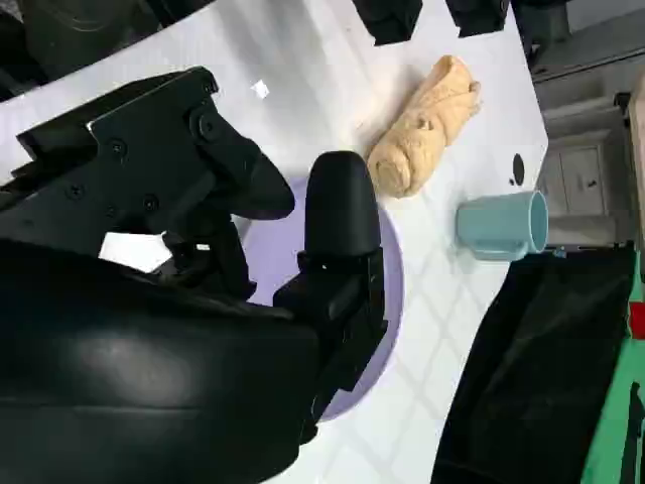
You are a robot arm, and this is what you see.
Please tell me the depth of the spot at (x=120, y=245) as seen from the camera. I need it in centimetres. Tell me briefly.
From the viewpoint of this photo, the spot at (x=120, y=245) is 24.1 centimetres away.

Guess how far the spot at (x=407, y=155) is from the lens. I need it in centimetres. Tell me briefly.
The spot at (x=407, y=155) appears at a camera distance of 38.3 centimetres.

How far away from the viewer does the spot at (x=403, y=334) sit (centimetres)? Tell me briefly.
The camera is separated from the spot at (x=403, y=334) by 45.1 centimetres.

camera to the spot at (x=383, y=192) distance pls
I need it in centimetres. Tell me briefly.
In this image, the depth of the spot at (x=383, y=192) is roughly 41.4 centimetres.

